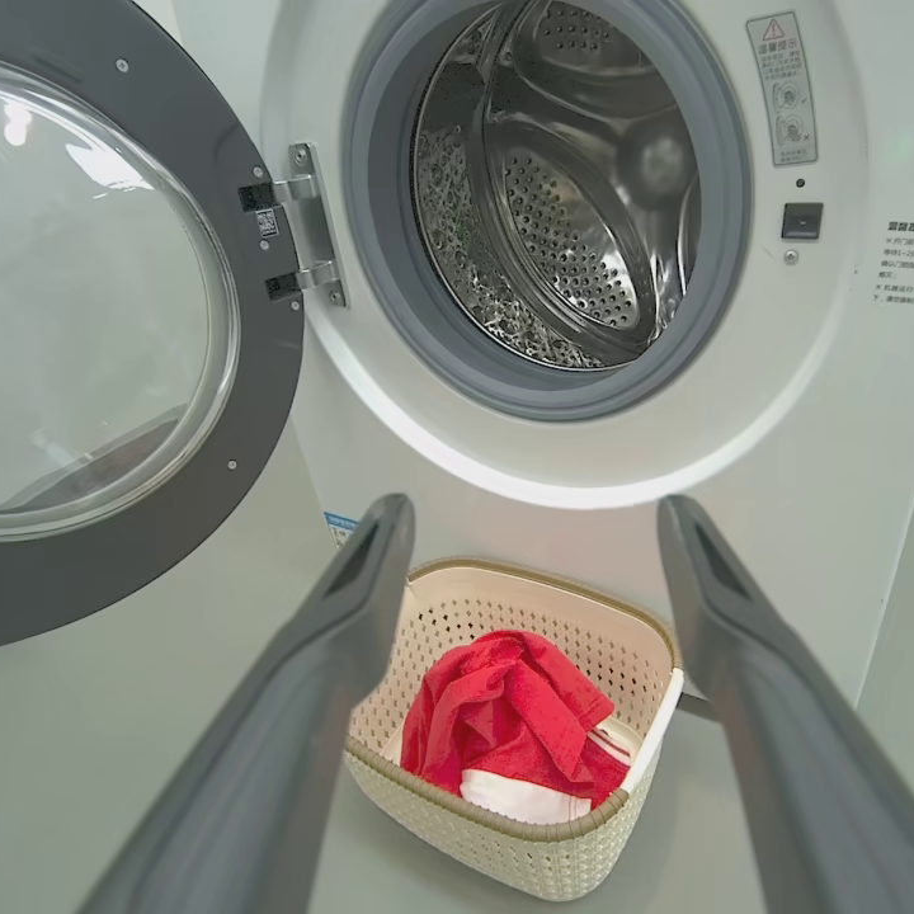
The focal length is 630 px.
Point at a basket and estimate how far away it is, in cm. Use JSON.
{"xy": [469, 598], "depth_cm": 59.5}
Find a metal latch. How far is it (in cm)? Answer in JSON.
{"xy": [300, 192], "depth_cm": 48.0}
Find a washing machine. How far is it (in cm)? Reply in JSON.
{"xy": [547, 239], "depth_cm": 77.7}
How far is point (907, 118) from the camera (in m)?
0.286
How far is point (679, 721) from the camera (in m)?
0.561
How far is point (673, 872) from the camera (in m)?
0.453
